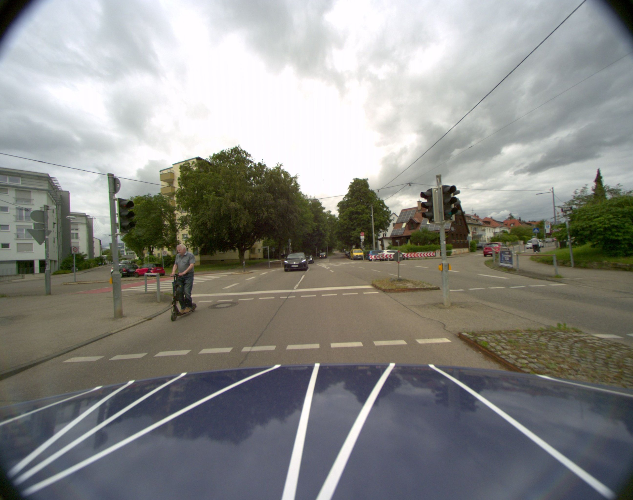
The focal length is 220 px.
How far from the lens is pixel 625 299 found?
616cm

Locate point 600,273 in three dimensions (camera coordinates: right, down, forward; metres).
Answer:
(11.91, 0.88, 9.37)

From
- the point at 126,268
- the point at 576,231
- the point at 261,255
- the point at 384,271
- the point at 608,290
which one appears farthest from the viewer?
the point at 261,255

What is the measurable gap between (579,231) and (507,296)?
6.59m

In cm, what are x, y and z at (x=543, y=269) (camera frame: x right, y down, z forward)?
(1192, 92, 1171)

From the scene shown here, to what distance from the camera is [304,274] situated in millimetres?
15406

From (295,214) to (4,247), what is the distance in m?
45.6

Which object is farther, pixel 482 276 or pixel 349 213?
pixel 349 213

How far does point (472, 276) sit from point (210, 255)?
139 ft

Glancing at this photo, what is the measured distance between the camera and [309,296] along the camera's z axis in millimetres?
7917

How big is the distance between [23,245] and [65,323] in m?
50.5

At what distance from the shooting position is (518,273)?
11047 mm

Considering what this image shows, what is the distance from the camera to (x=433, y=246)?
3379cm

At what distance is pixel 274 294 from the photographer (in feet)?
28.7

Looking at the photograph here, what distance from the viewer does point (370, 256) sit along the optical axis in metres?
32.1

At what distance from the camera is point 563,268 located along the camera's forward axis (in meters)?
11.0

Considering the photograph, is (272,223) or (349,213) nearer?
(272,223)

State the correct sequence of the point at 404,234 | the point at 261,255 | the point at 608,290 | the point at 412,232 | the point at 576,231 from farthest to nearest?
the point at 261,255 → the point at 404,234 → the point at 412,232 → the point at 576,231 → the point at 608,290

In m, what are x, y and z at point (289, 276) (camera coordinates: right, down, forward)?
(-1.85, 1.57, 14.68)

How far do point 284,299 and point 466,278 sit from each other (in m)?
9.37

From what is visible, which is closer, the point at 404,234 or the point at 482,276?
the point at 482,276

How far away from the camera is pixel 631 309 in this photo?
5454mm

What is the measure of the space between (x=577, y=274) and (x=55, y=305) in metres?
21.3
